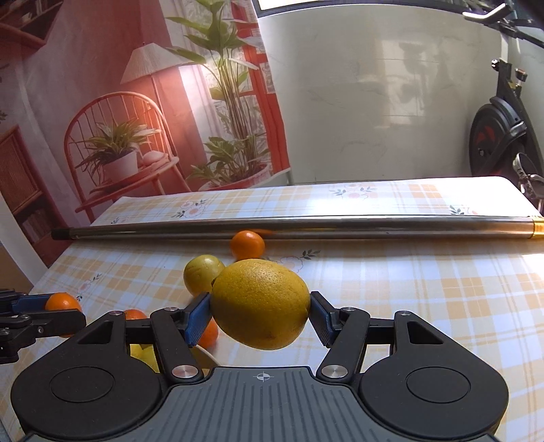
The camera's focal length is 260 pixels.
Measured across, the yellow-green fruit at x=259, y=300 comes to 5.1 cm.
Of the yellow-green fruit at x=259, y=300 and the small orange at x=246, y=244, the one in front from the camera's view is the yellow-green fruit.
